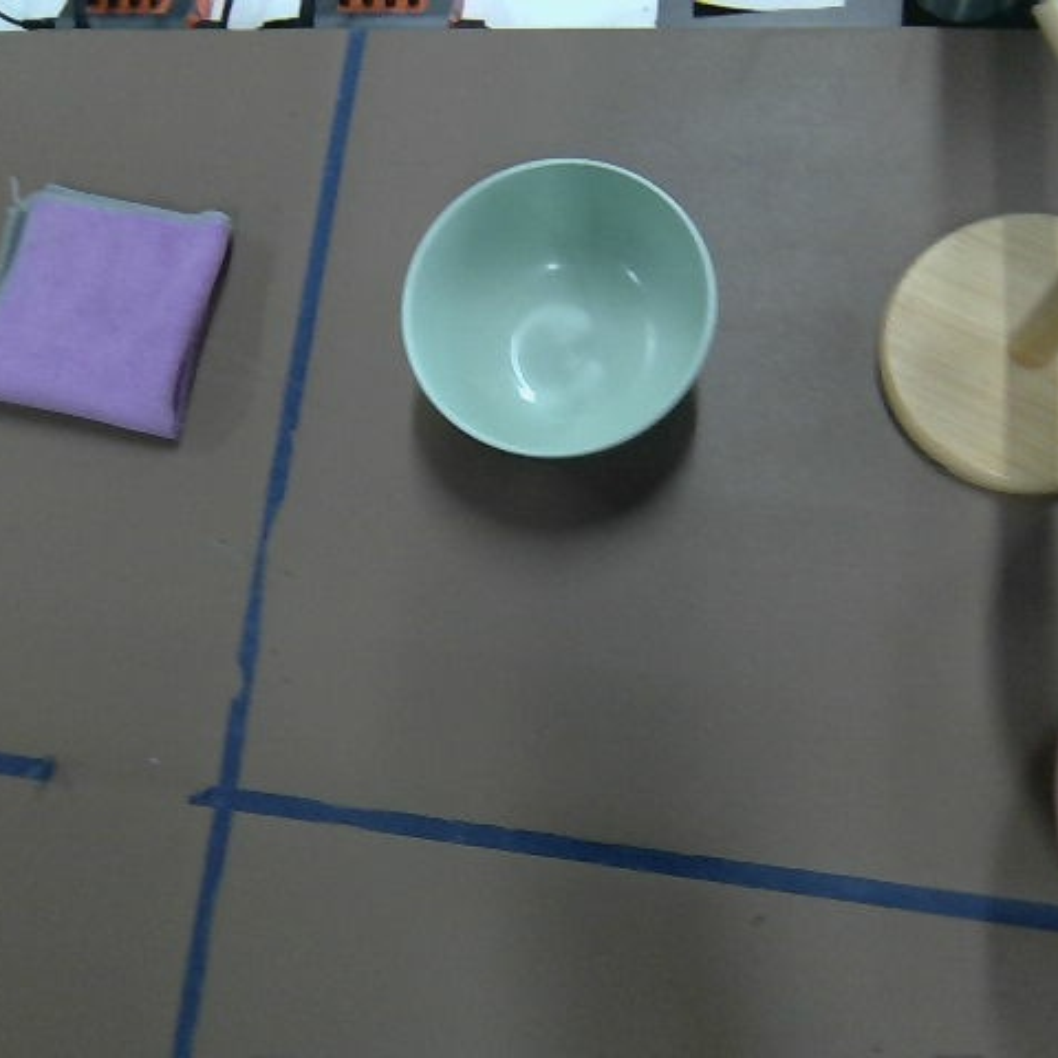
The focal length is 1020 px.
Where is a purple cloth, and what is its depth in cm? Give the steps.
Location: (89, 329)
Opposite edges: (64, 413), (110, 199)
Size in pixels = sqrt((110 - 64)^2 + (413 - 199)^2) = 219 px
Actual size: about 11.9 cm
Distance = focal length * actual size / size in pixels = 1020 * 11.9 / 219 = 55.4 cm
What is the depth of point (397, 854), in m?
0.453
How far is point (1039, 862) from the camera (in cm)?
41.1
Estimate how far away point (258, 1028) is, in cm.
44.6
